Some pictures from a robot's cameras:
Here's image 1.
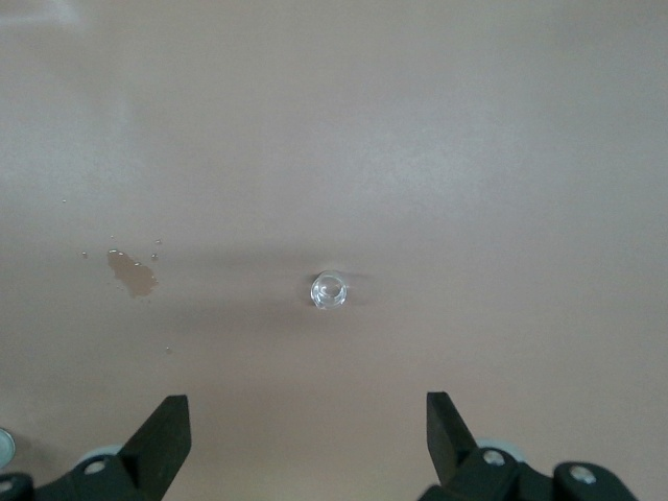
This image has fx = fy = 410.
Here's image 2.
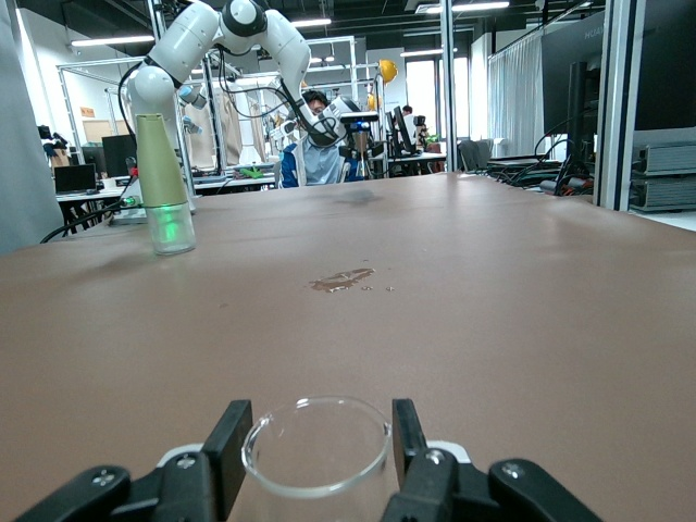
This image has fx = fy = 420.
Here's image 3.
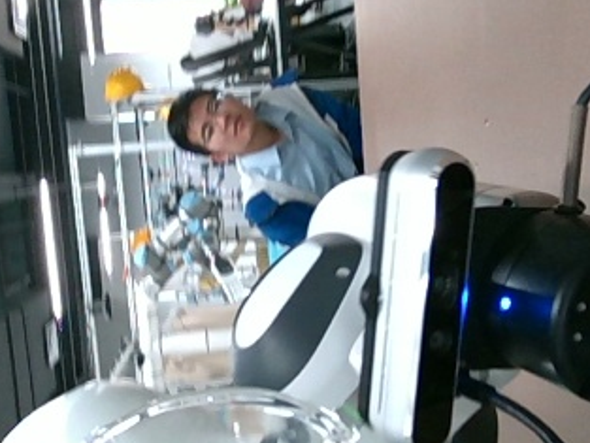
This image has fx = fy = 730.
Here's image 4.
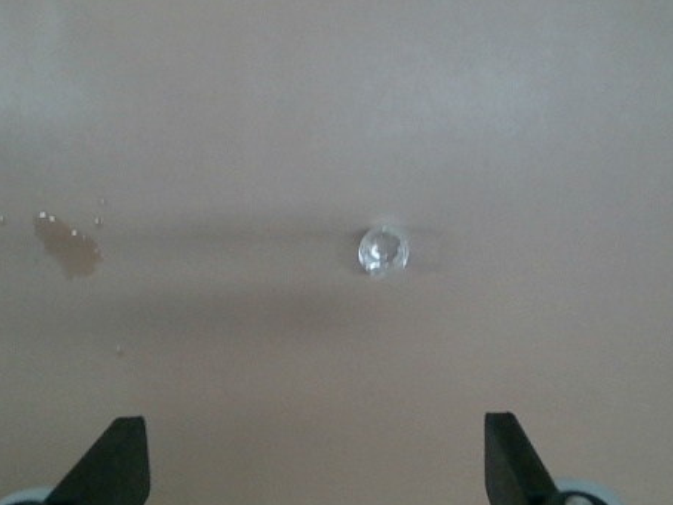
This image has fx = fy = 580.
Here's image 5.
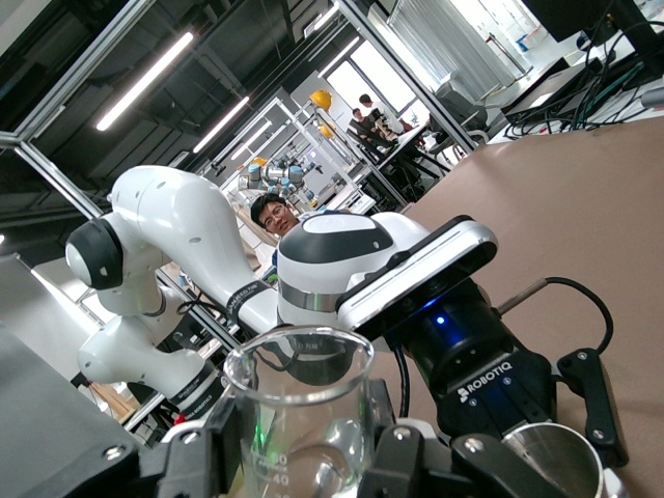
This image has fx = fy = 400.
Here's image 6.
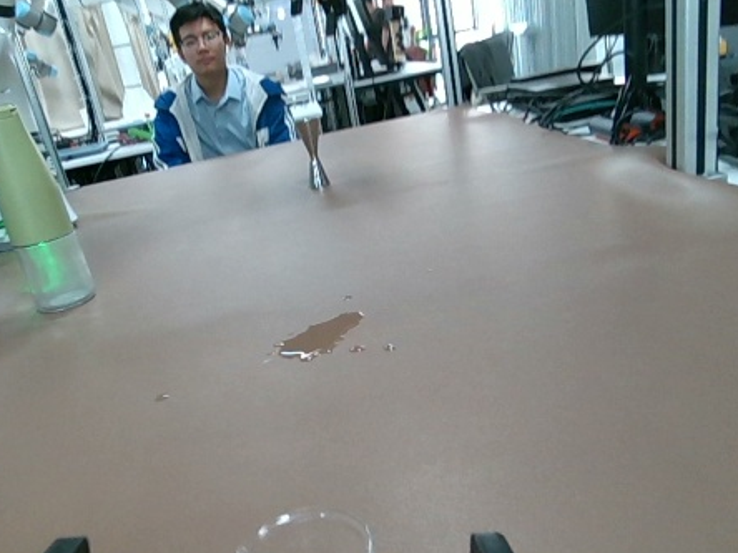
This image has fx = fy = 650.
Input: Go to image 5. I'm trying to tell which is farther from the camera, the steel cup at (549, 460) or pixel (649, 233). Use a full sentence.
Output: Between the steel cup at (549, 460) and pixel (649, 233), the more distant from the lens is pixel (649, 233).
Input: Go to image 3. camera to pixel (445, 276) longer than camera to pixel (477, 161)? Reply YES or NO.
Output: NO
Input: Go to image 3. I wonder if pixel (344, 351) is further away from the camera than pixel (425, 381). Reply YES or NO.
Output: YES
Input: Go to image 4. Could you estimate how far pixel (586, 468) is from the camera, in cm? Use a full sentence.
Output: From the look of it, pixel (586, 468) is 67.9 cm from the camera.
